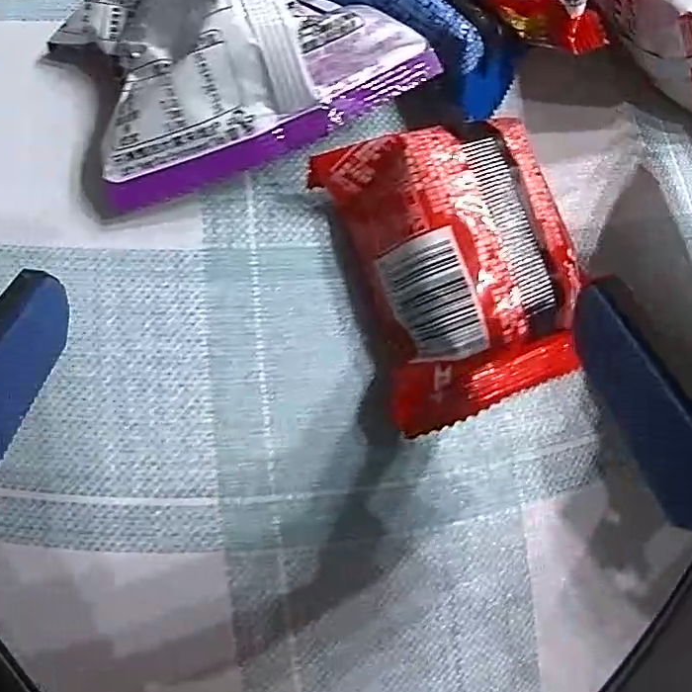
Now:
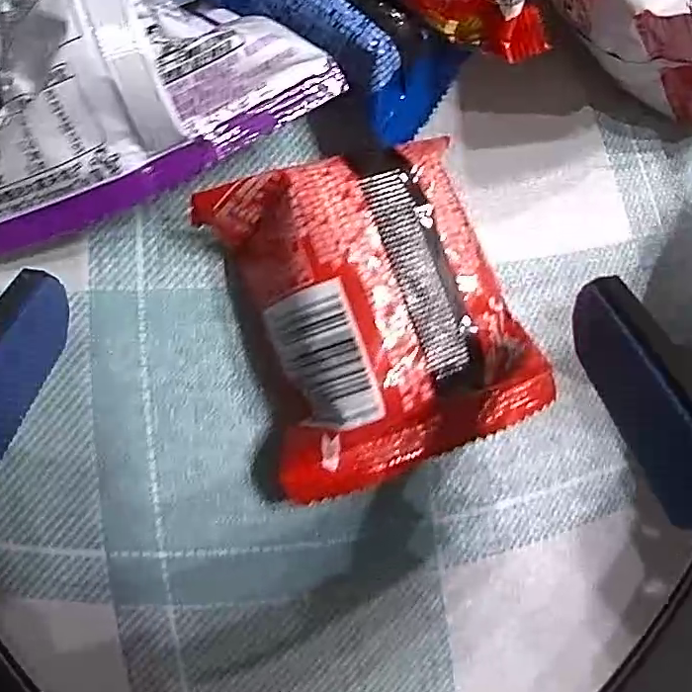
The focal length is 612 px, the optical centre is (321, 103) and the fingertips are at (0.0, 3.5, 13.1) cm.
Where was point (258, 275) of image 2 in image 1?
[366, 230]
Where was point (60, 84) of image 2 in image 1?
[210, 48]
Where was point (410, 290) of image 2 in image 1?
[506, 238]
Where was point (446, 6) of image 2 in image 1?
[521, 5]
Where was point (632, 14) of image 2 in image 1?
[676, 15]
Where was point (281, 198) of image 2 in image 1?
[396, 158]
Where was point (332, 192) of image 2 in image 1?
[441, 153]
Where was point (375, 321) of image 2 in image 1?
[480, 263]
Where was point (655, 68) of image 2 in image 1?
[689, 67]
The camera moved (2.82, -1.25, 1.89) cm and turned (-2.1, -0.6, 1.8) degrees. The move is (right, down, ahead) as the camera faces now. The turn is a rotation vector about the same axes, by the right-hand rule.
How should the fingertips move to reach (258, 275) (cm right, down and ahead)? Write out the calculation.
In image 1: (366, 230)
Lens distortion: small
Corrected for the turn = (366, 230) rotated by (2.1, 0.6, -1.8) degrees = (376, 205)
Parallax in x = 376 - 258 = 118 px
Pixels from centre = 376 - 321 = 55 px
Depth = (focal length * move right - pixels from centre * move ahead) / parallax = (612 * 2.82 - 55 * 1.89) / 118 = (1725.84 - 103.95) / 118 = 1621.89 / 118 = 13.7 cm
Right of the camera = (x - centre x) * depth / focal length = (258 - 321) * 13.7 / 612 = -1.4 cm
Down from the camera = (y - centre y) * depth / focal length = (275 - 103) * 13.7 / 612 = 3.9 cm
Offset = (right, down, depth) - fingertips = (-1.4, 3.9, 13.7) - (0.0, 3.5, 13.1) = (-1.4, 0.4, 0.6) cm
Would the fingertips close on that exact spot? maybe
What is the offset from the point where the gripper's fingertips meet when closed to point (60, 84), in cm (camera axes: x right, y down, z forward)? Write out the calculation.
In image 1: (210, 48)
Lens distortion: too large to triangulate
Depth ~ 11.5 cm
Right of the camera ~ -5.2 cm
Down from the camera ~ -0.4 cm
Offset = (right, down, depth) - fingertips = (-5.2, -0.4, 11.5) - (0.0, 3.5, 13.1) = (-5.2, -3.9, -1.6) cm
Would the fingertips close on that exact spot? no
